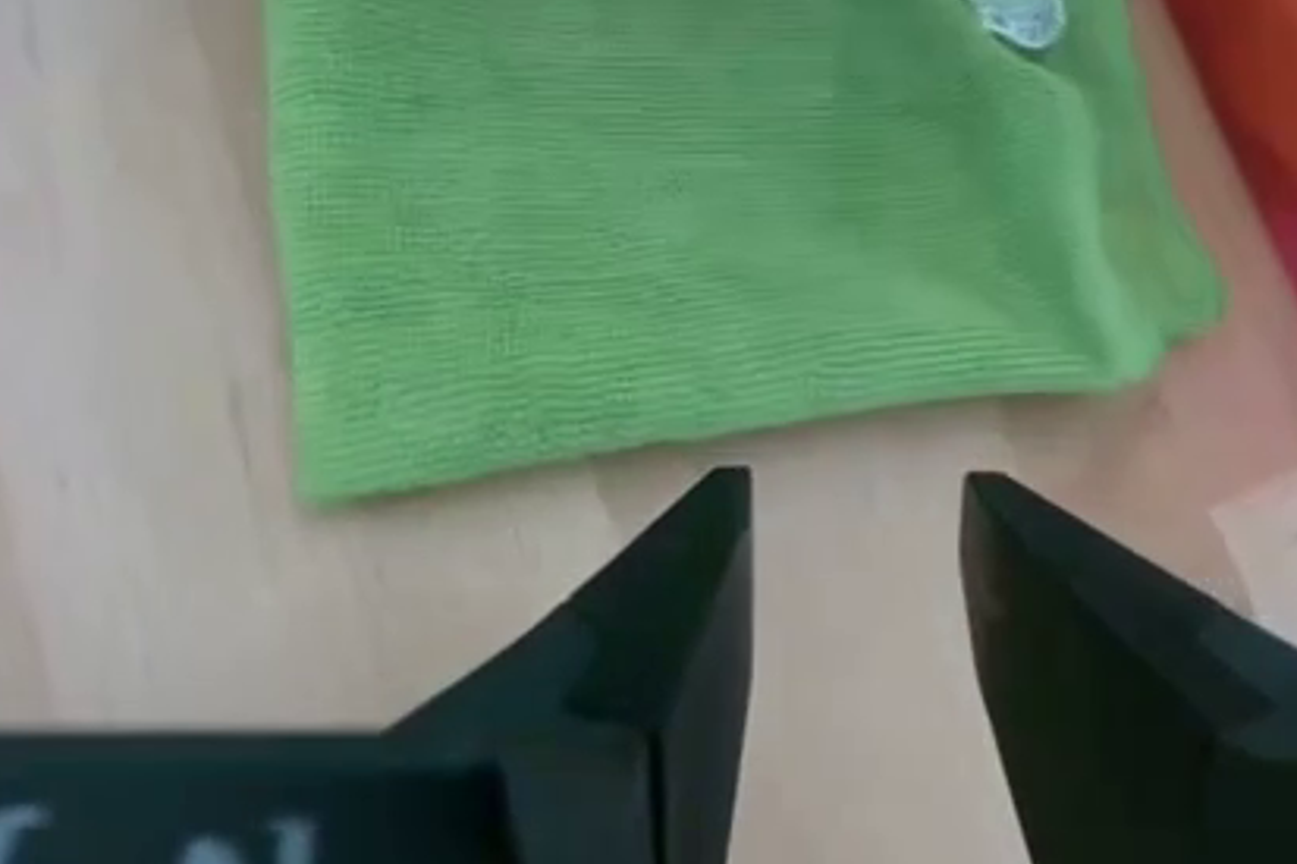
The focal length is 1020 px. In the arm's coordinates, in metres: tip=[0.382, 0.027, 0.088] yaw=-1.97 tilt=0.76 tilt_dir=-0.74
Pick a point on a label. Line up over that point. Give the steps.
Label: pixel (1015, 7)
Spot straight below the gripper: (678, 593)
Gap right in the picture ≈ 0.085 m
Gap up in the picture ≈ 0.155 m
Picture right, in the arm's axes = (cos(yaw), sin(yaw)) = (cos(-1.97), sin(-1.97)) = (-0.389, -0.921)
Picture up, in the arm's axes = (-sin(yaw), cos(yaw)) = (0.921, -0.389)
Move = gap right × picture right + gap up × picture up = 0.085 × (-0.389, -0.921) + 0.155 × (0.921, -0.389) = (0.110, -0.139) m
Target = tip + move = (0.382, 0.027) + (0.110, -0.139) = (0.492, -0.112) m
Distance to move = √(0.110² + (-0.139)²) = 0.177 m
Already lined up (within 0.02 m)? 0.177 ≥ 0.02, so no
